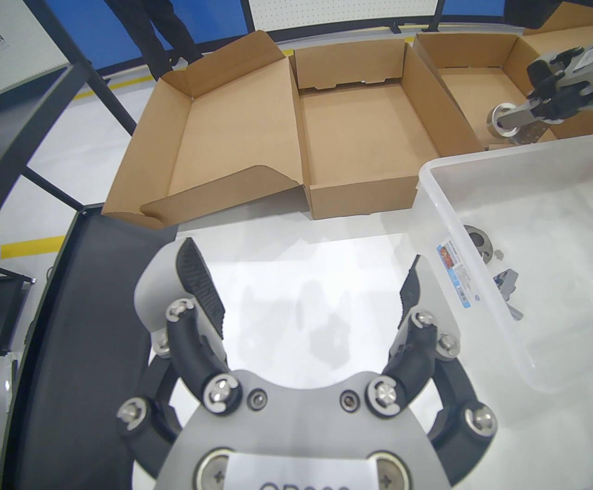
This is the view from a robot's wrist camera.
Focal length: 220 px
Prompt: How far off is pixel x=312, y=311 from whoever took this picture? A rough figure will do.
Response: About 26 cm.

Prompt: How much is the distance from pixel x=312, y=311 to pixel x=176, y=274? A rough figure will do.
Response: Close to 19 cm.

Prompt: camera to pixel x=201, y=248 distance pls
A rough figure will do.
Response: Roughly 30 cm from the viewpoint.

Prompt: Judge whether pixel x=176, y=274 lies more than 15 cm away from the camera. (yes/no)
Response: No.

